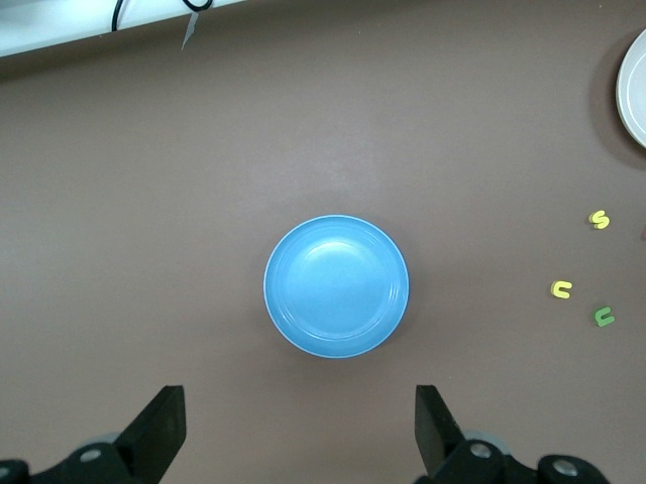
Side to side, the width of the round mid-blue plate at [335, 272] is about 19.6 cm.
